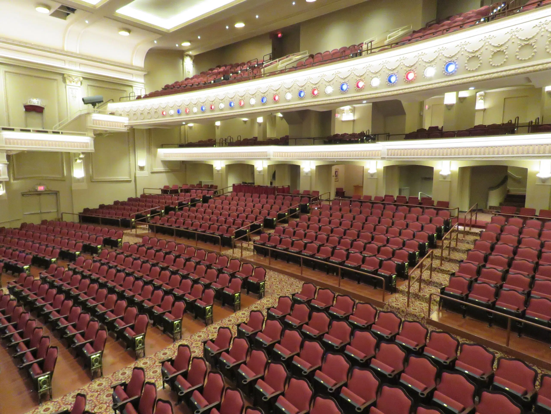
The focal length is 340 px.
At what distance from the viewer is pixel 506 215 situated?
30.7 feet

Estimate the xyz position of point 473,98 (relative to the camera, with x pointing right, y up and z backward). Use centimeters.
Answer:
(753, 411, -1285)

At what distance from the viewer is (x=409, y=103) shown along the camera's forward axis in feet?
51.2

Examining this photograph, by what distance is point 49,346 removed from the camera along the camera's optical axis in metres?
5.29

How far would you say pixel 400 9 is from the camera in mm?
14492

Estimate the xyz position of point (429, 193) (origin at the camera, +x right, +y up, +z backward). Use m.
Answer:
(7.25, 0.66, -15.95)

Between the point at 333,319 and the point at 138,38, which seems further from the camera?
the point at 138,38

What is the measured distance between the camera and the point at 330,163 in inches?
612

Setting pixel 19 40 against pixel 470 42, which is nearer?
pixel 470 42

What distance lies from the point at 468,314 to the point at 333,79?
8.93 meters

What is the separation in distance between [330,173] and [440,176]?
17.7 feet

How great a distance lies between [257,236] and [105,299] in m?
5.59

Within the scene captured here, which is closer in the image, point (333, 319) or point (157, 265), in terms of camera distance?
point (333, 319)

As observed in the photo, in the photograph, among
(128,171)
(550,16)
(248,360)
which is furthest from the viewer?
(128,171)

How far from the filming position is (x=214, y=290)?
738 cm

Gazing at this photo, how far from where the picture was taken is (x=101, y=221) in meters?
15.2

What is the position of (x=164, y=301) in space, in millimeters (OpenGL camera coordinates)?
(-2220, -1883, -6773)

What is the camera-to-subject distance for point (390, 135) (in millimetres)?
14492

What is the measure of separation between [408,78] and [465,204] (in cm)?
543

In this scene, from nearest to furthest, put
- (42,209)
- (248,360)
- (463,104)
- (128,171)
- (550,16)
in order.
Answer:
1. (248,360)
2. (550,16)
3. (463,104)
4. (42,209)
5. (128,171)

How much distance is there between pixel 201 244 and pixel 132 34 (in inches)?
488

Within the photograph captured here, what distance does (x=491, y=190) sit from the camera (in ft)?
44.7

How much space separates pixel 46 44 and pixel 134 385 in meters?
16.7
